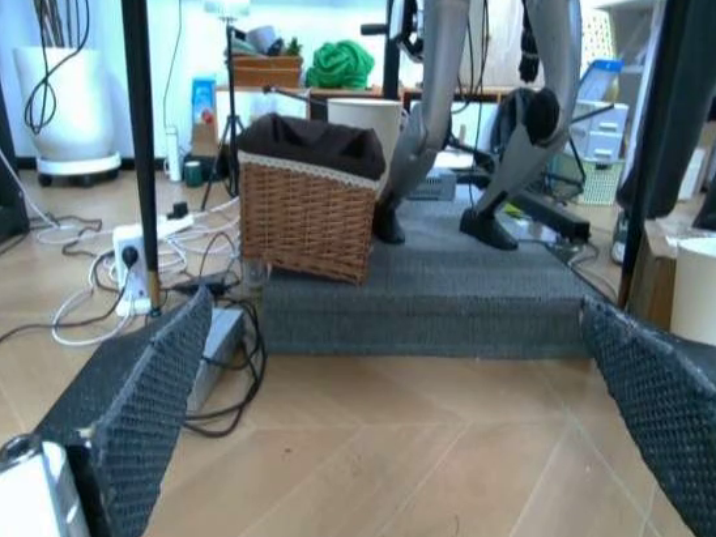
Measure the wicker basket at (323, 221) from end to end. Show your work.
Real span ≈ 28.8 cm
Edge pixels: (240, 204), (370, 232)
Apparent span = √((370 − 240)² + (232 − 204)²) = 133 px
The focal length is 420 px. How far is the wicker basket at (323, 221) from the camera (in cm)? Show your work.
Distance from the camera = focal length × real span ÷ apparent span = 420 × 28.8 ÷ 133 = 90.9 cm
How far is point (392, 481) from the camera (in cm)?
66.8
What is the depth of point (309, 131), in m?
1.229
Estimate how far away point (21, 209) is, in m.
1.520
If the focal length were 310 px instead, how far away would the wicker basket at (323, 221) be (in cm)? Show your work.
Distance from the camera = focal length × real span ÷ apparent span = 310 × 28.8 ÷ 133 = 67.1 cm
